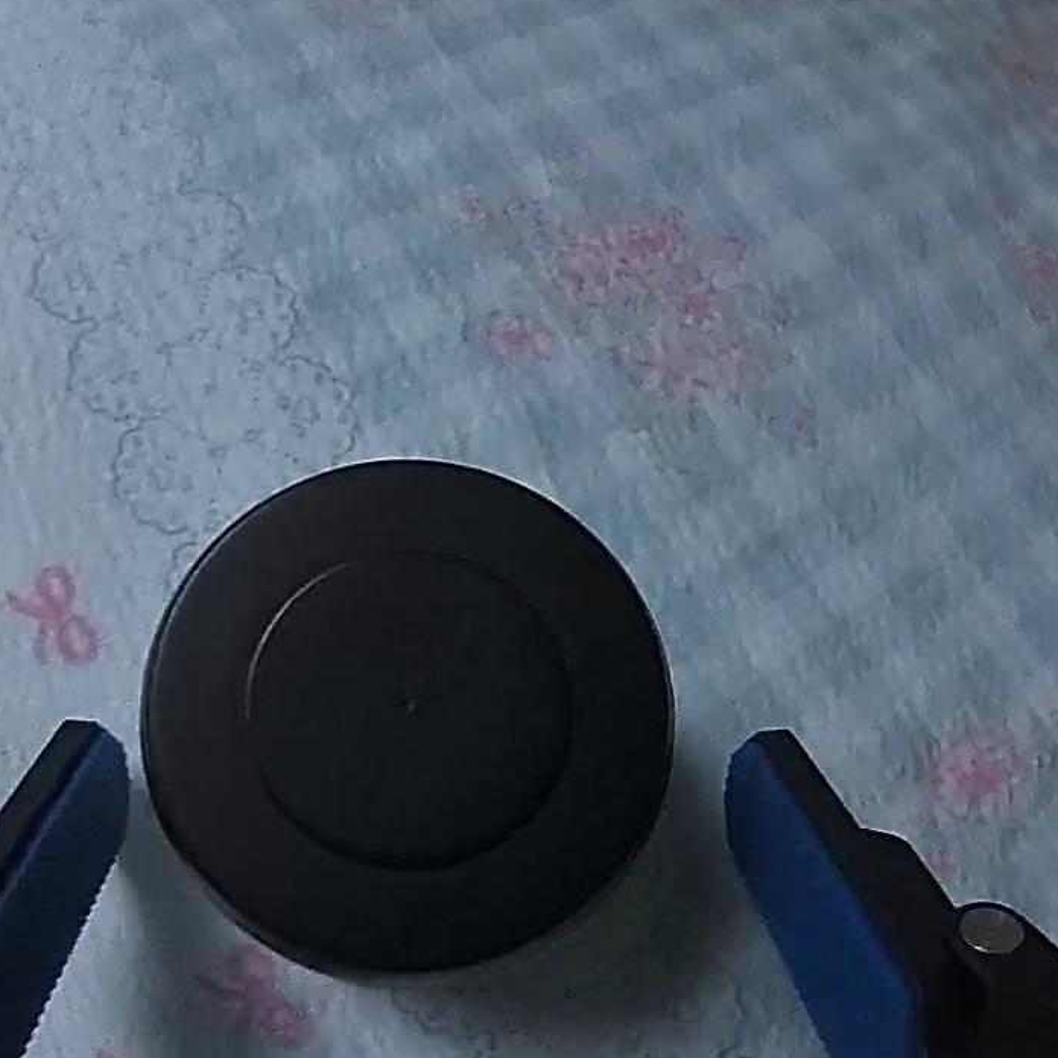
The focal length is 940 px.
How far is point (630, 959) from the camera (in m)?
0.105
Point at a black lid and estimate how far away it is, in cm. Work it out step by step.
Location: (409, 706)
Edge pixels: (203, 878), (611, 556)
Size in pixels = √((611 - 203)² + (878 - 556)²) = 520 px
Actual size ≈ 4.6 cm
Depth = focal length · actual size / size in pixels = 940 · 4.6 / 520 = 8.3 cm
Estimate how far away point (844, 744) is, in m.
0.117
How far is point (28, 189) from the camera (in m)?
0.150
